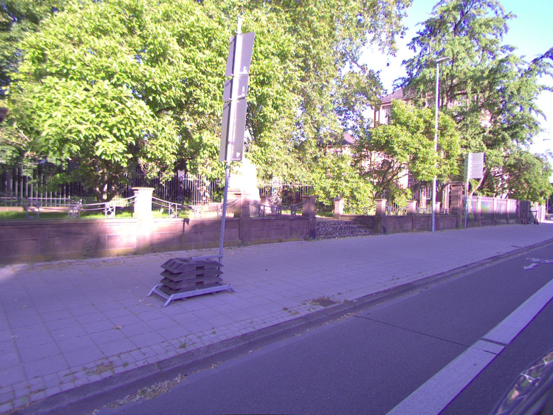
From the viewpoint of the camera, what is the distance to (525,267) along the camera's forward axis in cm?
882

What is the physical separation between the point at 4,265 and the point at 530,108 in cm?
3188

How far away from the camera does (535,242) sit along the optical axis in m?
14.9

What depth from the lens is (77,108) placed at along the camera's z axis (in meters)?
5.54

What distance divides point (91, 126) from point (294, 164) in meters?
31.0

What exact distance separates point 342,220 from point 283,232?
4.80m

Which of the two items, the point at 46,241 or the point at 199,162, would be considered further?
the point at 199,162

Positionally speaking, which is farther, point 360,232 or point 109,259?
point 360,232

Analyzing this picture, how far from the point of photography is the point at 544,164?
30.8 meters

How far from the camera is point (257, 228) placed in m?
10.2

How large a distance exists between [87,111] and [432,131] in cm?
1808

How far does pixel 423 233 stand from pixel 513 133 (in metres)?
17.2

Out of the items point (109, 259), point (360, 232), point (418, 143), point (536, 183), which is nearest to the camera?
point (109, 259)

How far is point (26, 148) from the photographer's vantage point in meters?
5.86

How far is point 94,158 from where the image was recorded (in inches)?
244

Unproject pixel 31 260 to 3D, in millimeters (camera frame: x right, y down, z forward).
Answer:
(-4632, 966, 6236)

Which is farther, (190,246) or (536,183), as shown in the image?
(536,183)

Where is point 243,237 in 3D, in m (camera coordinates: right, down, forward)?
(-0.94, 0.82, 9.74)

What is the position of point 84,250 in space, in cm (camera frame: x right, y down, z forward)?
(-396, 86, 687)

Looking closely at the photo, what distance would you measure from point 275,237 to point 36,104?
7.00 meters

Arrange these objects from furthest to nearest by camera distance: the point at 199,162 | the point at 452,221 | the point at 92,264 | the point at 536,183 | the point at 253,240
1. the point at 536,183
2. the point at 452,221
3. the point at 253,240
4. the point at 199,162
5. the point at 92,264

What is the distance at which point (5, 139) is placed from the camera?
955 centimetres

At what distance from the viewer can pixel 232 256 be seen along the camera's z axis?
7.85m
